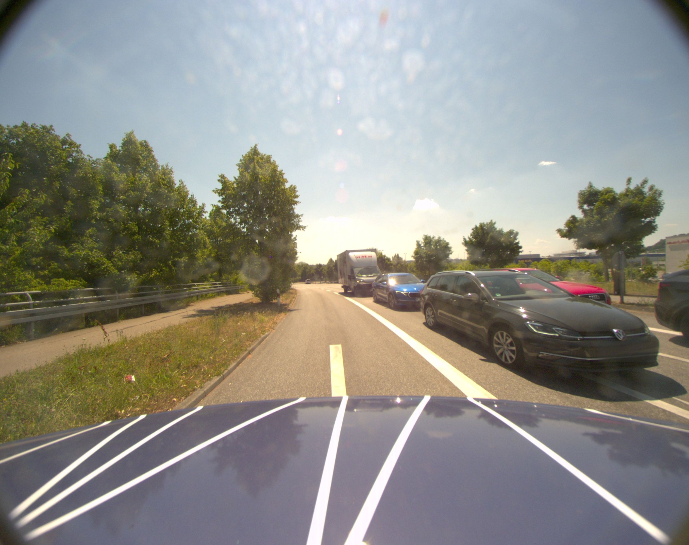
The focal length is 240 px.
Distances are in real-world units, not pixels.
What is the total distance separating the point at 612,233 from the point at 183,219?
97.6 feet

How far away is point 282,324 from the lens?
8.53 m

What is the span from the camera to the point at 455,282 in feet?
17.6

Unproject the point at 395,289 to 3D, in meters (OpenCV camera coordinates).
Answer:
(2.02, 0.58, 9.90)

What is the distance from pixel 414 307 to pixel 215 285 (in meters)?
17.6

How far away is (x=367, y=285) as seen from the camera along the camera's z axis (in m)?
15.6

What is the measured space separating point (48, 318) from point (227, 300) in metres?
10.4

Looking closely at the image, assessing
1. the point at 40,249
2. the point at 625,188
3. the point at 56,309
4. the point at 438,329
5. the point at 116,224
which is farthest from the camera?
the point at 625,188

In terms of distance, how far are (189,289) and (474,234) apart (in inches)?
1364

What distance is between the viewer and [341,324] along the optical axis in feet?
26.0

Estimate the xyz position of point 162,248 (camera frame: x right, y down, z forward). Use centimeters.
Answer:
(-845, -123, 1116)

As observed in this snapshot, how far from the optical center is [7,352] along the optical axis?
18.2 ft

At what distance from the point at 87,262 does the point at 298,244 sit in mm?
17155

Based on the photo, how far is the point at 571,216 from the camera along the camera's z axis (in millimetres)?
20597

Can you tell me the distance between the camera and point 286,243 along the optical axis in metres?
14.2

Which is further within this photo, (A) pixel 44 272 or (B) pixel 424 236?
(B) pixel 424 236

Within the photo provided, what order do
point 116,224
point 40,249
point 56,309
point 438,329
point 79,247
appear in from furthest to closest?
point 116,224 → point 79,247 → point 56,309 → point 40,249 → point 438,329

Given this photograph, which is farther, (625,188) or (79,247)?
(625,188)

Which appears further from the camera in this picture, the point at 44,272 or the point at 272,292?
the point at 272,292

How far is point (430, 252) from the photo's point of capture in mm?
42385

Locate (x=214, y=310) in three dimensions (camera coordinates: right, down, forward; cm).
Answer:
(-648, 173, 1197)

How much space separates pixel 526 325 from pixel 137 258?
1225 centimetres

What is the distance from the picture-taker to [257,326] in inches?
296
